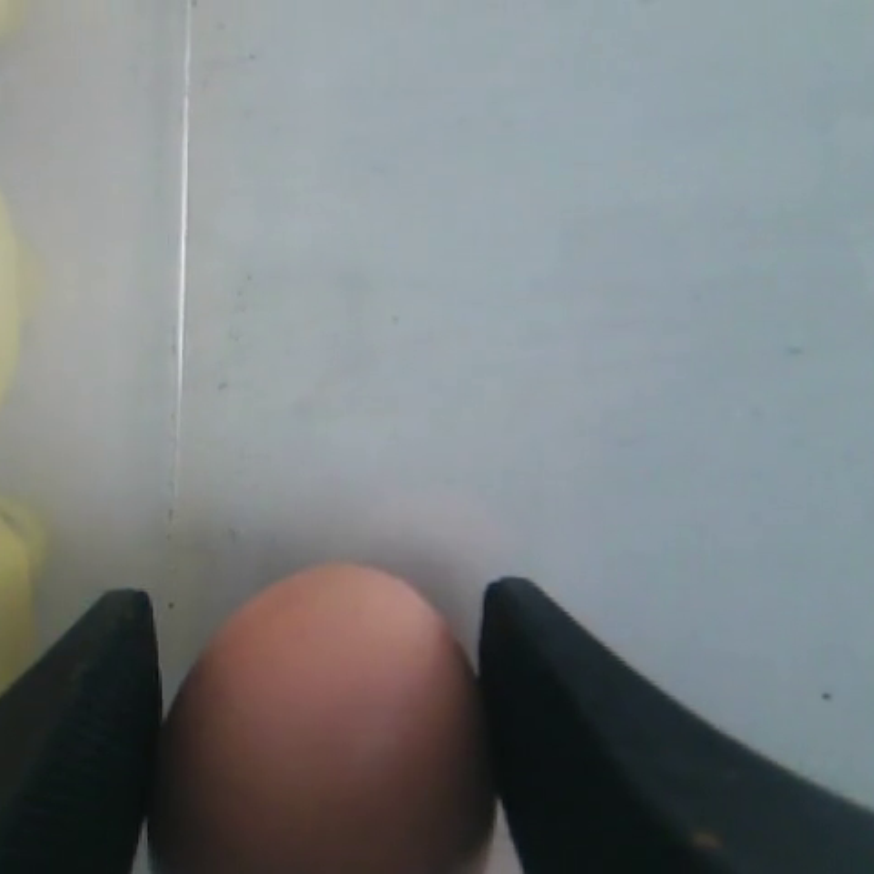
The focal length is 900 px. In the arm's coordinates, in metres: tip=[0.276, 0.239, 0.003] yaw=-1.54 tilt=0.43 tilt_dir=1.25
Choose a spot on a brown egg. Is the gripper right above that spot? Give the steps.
Brown egg: at (325, 732)
Where the gripper would land: (320, 651)
Gap right in the picture ~ 0.009 m
Gap up in the picture ~ 0.003 m
Picture right, in the arm's axes = (cos(yaw), sin(yaw)) = (cos(-1.54), sin(-1.54)) = (0.031, -1.000)
Picture up, in the arm's axes = (-sin(yaw), cos(yaw)) = (1.000, 0.031)
Move = gap right * picture right + gap up * picture up = 0.009 * (0.031, -1.000) + 0.003 * (1.000, 0.031) = (0.003, -0.009) m
Target = tip + move = (0.276, 0.239) + (0.003, -0.009) = (0.279, 0.230) m
Distance to move = sqrt(0.003**2 + (-0.009)**2) = 0.009 m
Lined up (within 0.02 m)? 0.009 < 0.02, so yes
